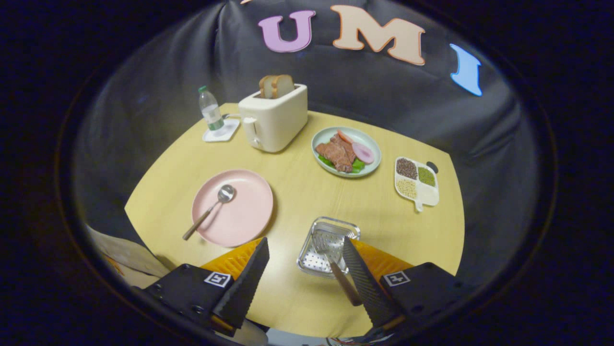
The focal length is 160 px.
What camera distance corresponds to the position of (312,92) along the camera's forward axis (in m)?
0.631

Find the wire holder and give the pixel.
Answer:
[326,245]

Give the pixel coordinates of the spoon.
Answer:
[211,209]

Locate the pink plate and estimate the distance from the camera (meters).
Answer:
(239, 211), 0.332 meters

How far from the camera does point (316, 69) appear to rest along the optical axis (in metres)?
0.516

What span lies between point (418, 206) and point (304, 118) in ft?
1.511

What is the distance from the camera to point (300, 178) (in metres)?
0.401

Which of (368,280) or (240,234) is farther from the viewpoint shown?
(240,234)

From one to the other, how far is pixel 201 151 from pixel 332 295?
2.071ft

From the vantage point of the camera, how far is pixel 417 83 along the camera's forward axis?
0.380 meters

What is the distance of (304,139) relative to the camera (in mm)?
494

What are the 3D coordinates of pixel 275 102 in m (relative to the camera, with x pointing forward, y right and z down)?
(0.328, -0.085, -0.209)

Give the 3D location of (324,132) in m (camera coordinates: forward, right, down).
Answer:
(0.479, 0.043, -0.168)

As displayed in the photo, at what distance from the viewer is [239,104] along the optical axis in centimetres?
33.6

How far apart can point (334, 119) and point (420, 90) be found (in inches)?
15.79

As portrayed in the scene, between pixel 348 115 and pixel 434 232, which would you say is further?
pixel 348 115

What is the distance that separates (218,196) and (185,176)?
0.205 metres

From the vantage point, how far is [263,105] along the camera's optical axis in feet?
1.053

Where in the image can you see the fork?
[336, 261]

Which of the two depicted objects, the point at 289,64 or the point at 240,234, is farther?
the point at 289,64

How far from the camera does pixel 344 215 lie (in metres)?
0.340
